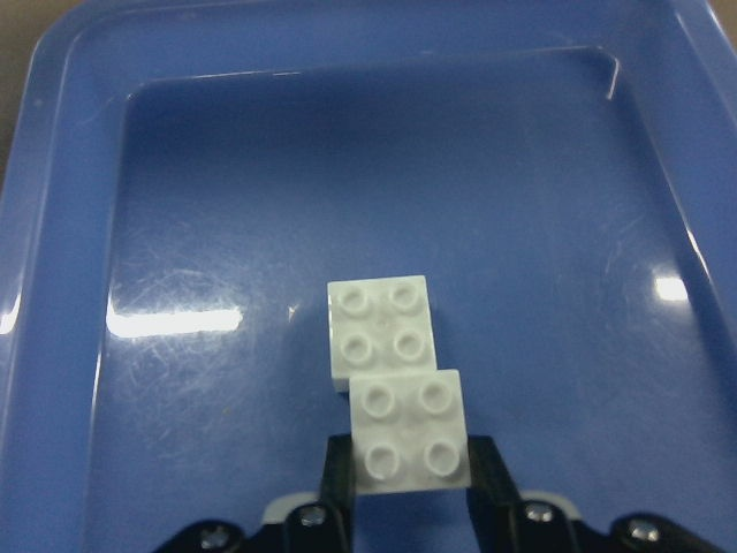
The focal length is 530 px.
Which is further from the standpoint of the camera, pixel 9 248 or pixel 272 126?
pixel 272 126

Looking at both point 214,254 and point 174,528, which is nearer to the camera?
point 174,528

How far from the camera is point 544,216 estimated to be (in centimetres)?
20.5

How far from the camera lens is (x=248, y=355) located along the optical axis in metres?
0.181

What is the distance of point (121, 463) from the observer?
0.546ft

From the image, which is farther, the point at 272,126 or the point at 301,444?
the point at 272,126

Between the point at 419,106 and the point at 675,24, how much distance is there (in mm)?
106

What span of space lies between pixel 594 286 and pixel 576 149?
6.1 cm

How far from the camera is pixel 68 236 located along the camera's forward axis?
0.606ft

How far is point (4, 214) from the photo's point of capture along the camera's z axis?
0.563ft

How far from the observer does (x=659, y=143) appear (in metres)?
0.217

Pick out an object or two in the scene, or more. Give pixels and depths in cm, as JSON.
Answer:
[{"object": "joined white blocks", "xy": [397, 381], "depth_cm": 15.1}]

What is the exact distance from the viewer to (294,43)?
228 millimetres

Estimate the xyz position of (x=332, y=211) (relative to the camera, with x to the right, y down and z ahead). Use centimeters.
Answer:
(-1.7, -2.4, 20.6)

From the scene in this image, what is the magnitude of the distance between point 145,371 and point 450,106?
15.9cm

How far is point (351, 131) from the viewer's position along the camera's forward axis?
0.222 m

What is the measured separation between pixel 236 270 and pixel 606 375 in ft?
0.440

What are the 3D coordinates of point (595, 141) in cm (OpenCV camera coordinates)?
(9.1, -5.4, 22.0)
